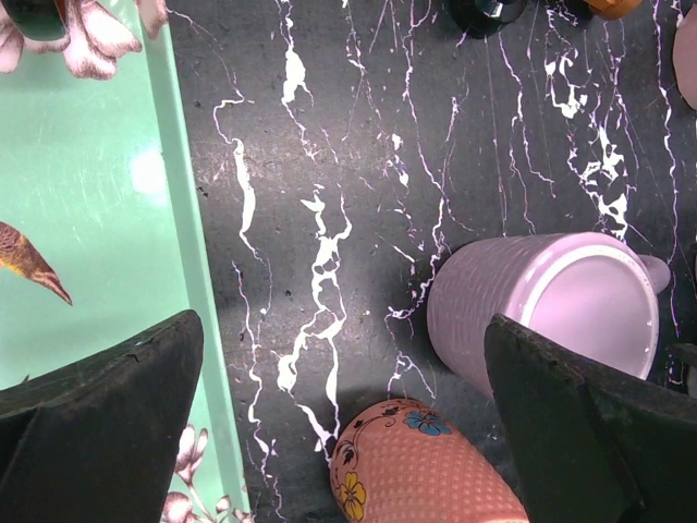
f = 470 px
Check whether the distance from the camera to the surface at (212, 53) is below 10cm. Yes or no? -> No
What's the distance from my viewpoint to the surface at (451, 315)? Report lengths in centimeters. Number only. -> 26.2
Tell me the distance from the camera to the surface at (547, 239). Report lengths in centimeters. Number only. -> 22.8
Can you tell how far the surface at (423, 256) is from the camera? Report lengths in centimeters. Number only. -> 28.7
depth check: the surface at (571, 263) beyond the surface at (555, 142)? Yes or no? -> No
